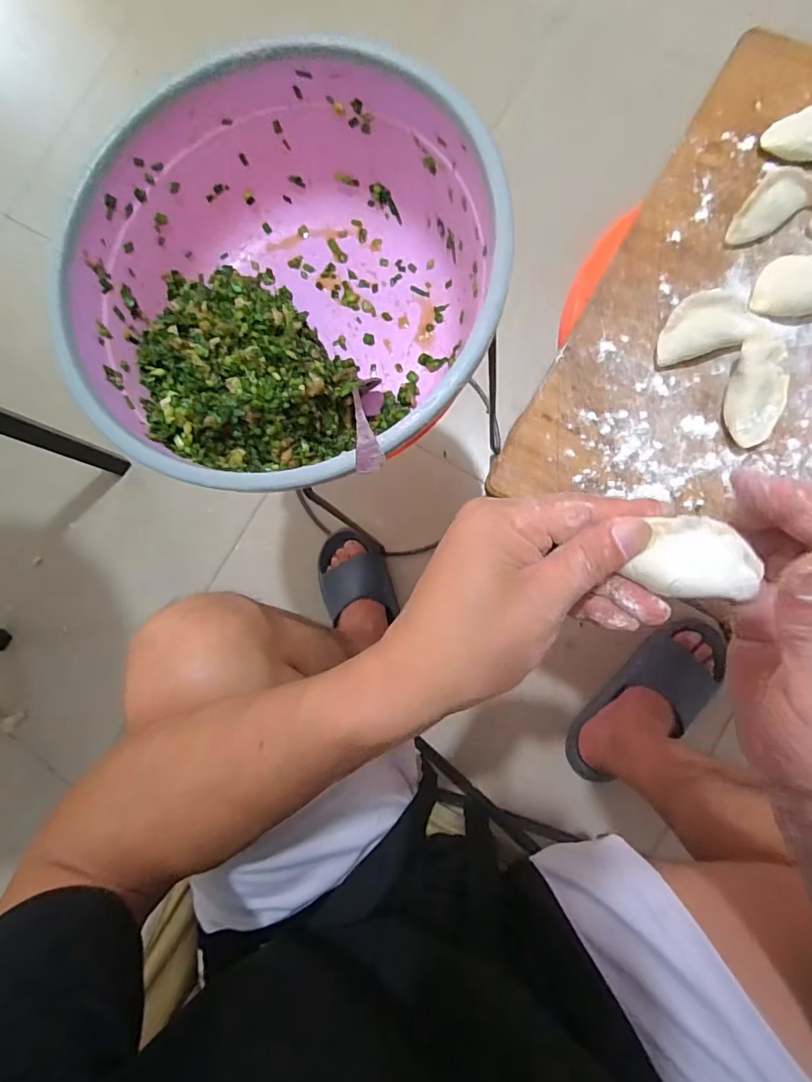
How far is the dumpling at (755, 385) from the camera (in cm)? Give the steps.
Opposite edges: (775, 337), (740, 449)
Physical span ≈ 7.6 cm
Span in the image = √((775 - 740)² + (449 - 337)²) = 117 px
Focal length ≈ 500 px
Distance from the camera = focal length × physical span / span in the image = 500 × 7.6 / 117 = 32.5 cm
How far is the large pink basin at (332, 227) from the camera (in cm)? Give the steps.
Opposite edges: (55, 265), (510, 265)
Physical span ≈ 32.2 cm
Span in the image = 510 - 55 = 455 px
Distance from the camera = focal length × physical span / span in the image = 500 × 32.2 / 455 = 35.4 cm
